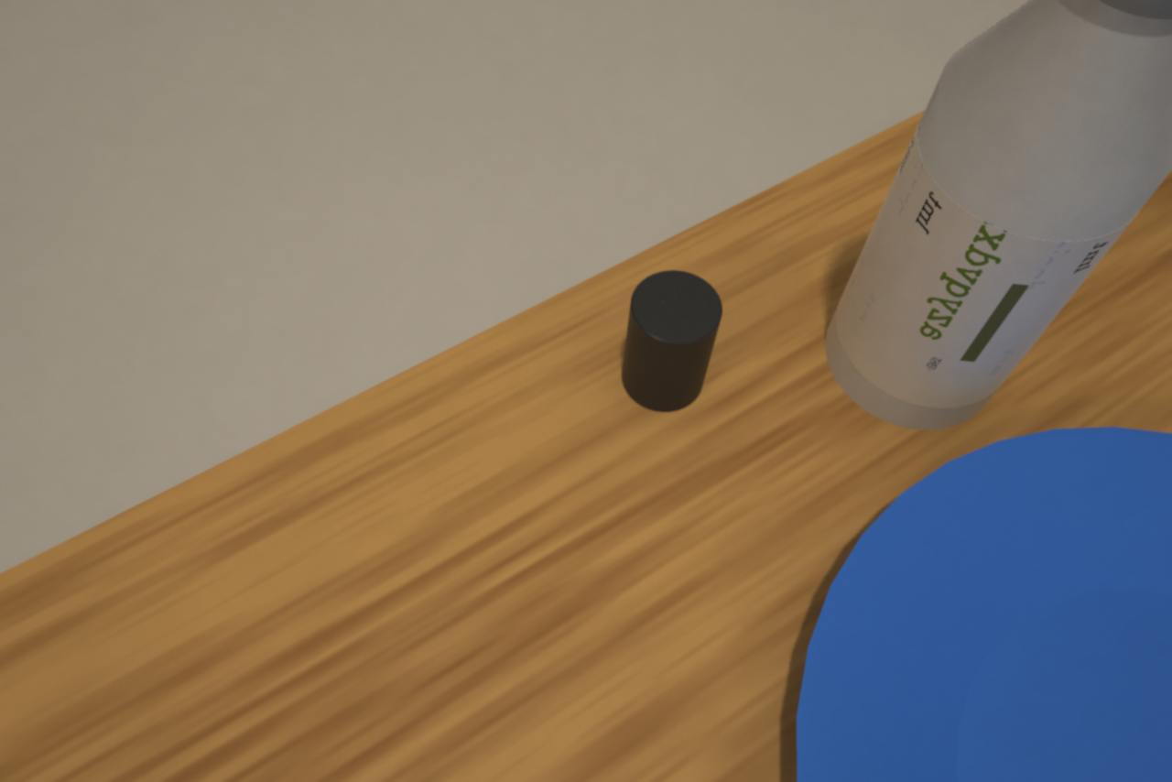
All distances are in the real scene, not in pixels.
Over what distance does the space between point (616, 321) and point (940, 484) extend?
124 millimetres

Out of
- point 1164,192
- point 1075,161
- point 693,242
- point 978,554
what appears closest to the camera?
point 1075,161

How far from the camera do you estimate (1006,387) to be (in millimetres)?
328

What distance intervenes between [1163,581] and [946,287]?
0.396ft

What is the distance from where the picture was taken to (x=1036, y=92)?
0.215m

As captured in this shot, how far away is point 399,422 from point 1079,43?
0.222 meters

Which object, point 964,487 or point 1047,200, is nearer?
point 1047,200

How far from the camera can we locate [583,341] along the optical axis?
0.332m

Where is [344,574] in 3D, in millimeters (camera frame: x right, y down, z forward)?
(-74, 57, 283)

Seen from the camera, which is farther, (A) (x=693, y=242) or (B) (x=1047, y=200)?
(A) (x=693, y=242)

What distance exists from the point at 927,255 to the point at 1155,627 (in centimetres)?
13.6

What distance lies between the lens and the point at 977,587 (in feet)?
0.915

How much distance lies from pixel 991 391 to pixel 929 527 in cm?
5.7

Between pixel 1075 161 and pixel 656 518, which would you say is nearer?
pixel 1075 161

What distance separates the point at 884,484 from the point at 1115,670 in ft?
0.277

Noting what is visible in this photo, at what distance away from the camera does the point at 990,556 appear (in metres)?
0.282

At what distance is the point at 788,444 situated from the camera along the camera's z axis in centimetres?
31.3

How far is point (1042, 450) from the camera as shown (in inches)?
11.52

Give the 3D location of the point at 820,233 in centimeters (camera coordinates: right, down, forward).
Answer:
(9.3, -6.2, 36.4)

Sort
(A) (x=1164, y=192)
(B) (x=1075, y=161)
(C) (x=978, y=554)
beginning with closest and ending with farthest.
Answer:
(B) (x=1075, y=161), (C) (x=978, y=554), (A) (x=1164, y=192)

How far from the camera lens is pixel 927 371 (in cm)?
29.0

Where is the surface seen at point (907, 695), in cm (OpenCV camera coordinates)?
(9.1, 8.6, 26.0)

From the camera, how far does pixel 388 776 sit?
254mm
